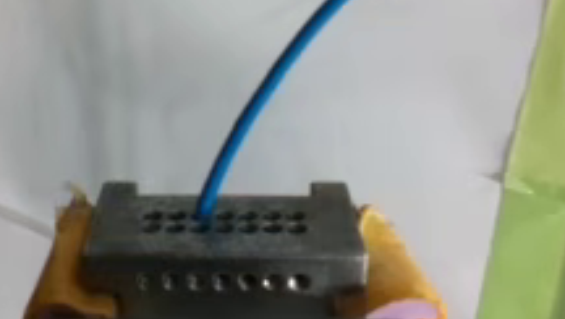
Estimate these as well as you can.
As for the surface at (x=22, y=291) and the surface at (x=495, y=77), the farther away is the surface at (x=22, y=291).
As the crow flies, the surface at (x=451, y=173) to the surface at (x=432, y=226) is 2.5 centimeters.
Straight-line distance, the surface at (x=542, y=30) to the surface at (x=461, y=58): 3.1 centimeters.
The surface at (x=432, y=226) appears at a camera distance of 34.1 centimeters.
